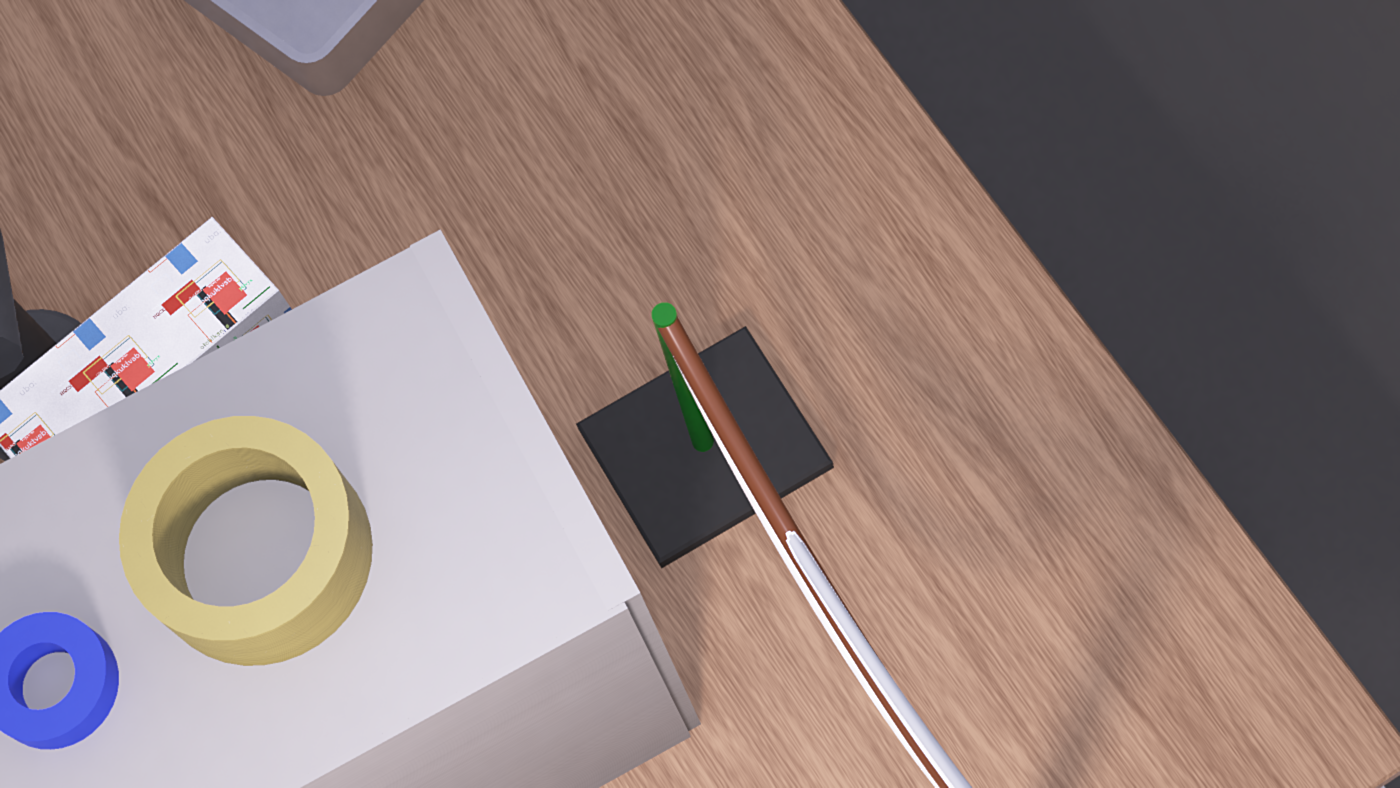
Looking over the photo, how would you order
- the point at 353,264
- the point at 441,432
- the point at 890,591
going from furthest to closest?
1. the point at 353,264
2. the point at 890,591
3. the point at 441,432

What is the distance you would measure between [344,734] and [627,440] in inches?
14.40

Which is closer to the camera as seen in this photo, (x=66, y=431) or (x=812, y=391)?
(x=66, y=431)

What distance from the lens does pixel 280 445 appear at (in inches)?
43.44

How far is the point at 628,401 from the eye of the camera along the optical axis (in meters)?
1.431

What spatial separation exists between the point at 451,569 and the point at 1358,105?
614 millimetres

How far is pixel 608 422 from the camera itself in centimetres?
142.8

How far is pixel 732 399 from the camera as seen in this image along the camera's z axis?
1.425m

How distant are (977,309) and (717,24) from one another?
0.845 ft

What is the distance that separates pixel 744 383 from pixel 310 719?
413mm

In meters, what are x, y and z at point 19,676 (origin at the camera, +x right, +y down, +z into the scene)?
(-0.319, 0.133, 1.122)

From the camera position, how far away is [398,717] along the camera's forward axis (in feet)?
3.617

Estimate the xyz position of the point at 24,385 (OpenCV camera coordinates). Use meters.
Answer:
(-0.356, -0.004, 1.261)

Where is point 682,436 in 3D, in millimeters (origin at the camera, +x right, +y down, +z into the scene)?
(-10, 25, 1420)

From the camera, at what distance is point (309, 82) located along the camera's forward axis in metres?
1.526

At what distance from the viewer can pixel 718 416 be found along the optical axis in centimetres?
123.8

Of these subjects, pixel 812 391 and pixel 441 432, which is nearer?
pixel 441 432

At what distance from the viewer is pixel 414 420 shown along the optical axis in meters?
1.153

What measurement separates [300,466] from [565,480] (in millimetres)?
125

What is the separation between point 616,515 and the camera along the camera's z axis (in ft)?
4.667

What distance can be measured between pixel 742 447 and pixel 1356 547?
2.526 ft

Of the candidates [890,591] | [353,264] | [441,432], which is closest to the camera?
[441,432]

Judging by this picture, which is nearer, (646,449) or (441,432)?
(441,432)
